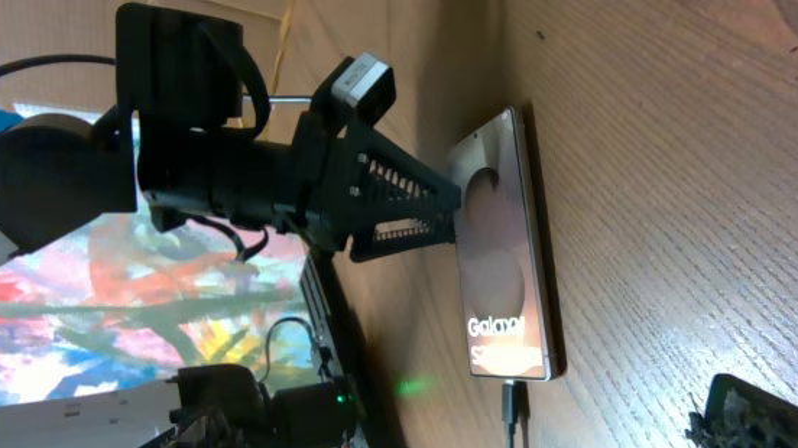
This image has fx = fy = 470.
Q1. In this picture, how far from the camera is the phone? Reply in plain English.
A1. It's roughly 28.6 cm from the lens.

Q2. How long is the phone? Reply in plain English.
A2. I'd say 15.9 cm.

